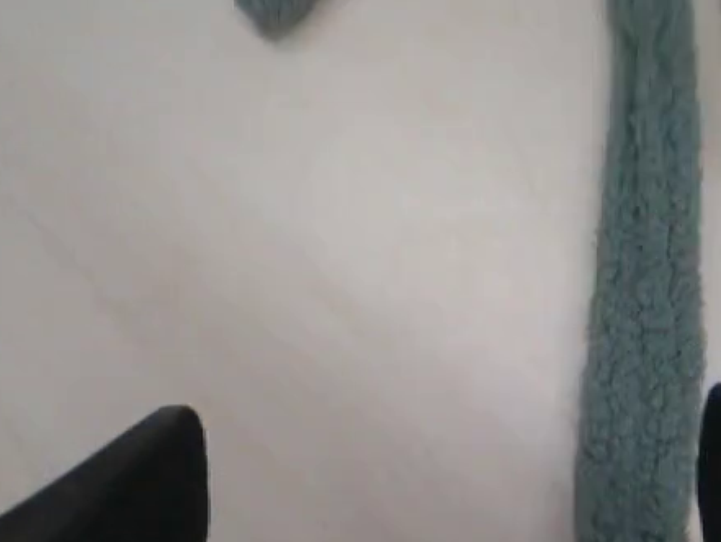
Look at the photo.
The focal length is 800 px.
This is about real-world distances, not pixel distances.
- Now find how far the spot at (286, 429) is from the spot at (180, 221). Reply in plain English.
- Around 8.8 centimetres.
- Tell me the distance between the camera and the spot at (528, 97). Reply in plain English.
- About 28.5 centimetres from the camera.
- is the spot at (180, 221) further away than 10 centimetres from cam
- yep
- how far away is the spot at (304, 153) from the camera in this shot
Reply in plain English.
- Close to 30.0 centimetres.
